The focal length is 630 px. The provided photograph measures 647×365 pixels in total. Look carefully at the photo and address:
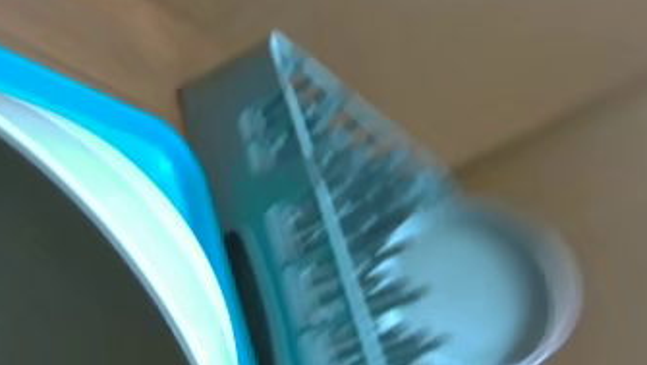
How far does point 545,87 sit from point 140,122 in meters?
0.769

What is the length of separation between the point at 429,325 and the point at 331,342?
24.9cm

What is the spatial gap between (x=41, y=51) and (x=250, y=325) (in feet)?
0.833

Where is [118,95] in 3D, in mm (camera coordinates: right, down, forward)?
(-165, -70, 488)

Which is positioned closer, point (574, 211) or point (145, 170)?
point (145, 170)

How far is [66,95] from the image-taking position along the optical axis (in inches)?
16.20

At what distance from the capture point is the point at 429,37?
2.779 feet

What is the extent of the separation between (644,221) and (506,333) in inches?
21.64

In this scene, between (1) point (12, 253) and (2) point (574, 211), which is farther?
(2) point (574, 211)

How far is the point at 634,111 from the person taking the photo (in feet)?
3.730

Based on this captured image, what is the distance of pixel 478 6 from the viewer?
32.41 inches

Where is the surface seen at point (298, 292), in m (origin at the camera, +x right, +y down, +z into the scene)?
(-0.020, 0.082, 0.468)

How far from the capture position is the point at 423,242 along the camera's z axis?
0.708 m

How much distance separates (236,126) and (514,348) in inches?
13.89

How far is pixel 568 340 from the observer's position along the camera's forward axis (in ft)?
3.569

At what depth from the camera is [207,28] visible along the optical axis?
0.701 m

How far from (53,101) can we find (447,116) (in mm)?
745

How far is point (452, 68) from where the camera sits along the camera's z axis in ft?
3.046

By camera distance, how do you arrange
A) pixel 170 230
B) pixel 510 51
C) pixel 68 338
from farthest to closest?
pixel 510 51
pixel 68 338
pixel 170 230

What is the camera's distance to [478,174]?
1226 millimetres

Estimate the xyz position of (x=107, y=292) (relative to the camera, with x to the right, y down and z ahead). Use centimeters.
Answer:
(-4.1, 2.1, 11.3)

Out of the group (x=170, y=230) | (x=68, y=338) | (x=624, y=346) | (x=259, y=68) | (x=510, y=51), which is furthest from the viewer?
(x=624, y=346)

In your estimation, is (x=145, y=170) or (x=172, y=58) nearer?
(x=145, y=170)
